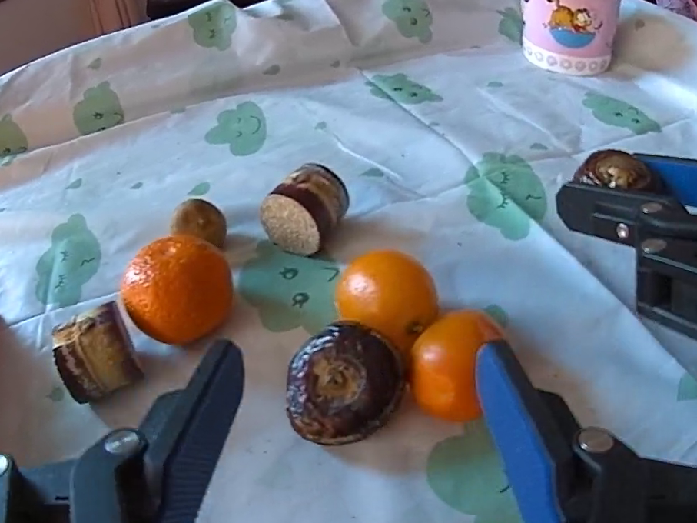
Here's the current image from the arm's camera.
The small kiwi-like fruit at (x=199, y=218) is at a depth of 8.3 inches.
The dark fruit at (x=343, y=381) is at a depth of 5.5 inches.
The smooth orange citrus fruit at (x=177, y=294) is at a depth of 6.4 inches.
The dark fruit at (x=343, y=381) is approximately 1.5 inches in width.
